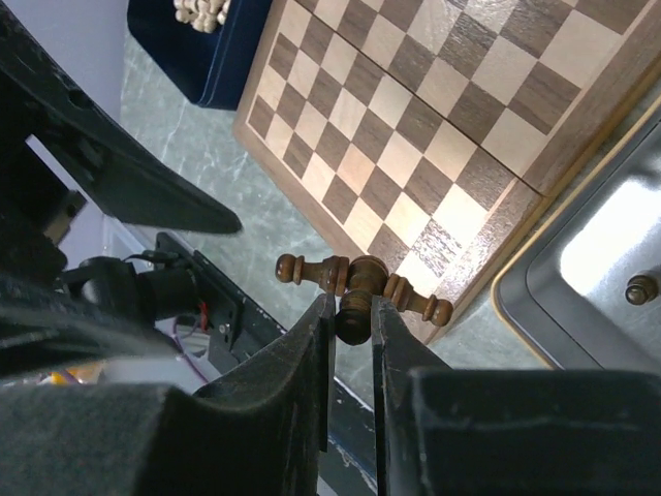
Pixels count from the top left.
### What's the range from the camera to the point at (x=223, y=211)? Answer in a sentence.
The distance from the camera to the point at (x=223, y=211) is 20.5 cm.

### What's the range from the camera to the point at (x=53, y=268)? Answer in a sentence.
The distance from the camera to the point at (x=53, y=268) is 21.2 cm.

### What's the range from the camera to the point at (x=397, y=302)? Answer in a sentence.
The distance from the camera to the point at (x=397, y=302) is 15.9 cm.

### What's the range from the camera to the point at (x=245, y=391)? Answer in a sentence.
The distance from the camera to the point at (x=245, y=391) is 7.3 cm.

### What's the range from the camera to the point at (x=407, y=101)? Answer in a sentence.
The distance from the camera to the point at (x=407, y=101) is 30.6 cm.

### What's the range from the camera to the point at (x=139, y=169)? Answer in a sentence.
The distance from the camera to the point at (x=139, y=169) is 19.2 cm.

